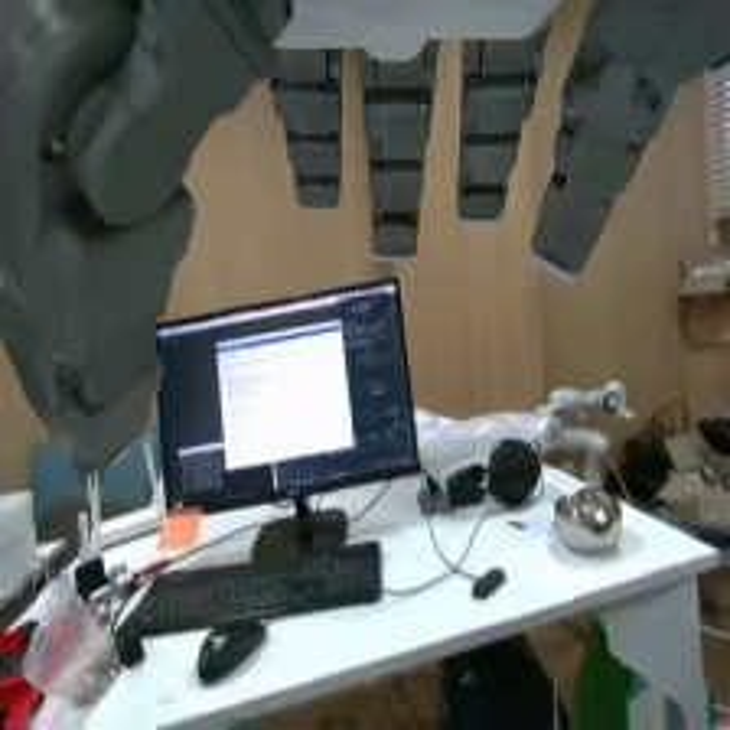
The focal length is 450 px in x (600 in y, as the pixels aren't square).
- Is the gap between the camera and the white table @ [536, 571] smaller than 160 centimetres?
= yes
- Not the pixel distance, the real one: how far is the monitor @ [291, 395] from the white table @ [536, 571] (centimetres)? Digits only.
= 54.0
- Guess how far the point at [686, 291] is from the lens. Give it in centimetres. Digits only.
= 289.5
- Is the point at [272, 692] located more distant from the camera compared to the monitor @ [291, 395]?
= no
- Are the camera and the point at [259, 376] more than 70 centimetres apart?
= yes
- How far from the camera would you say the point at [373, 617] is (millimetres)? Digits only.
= 688
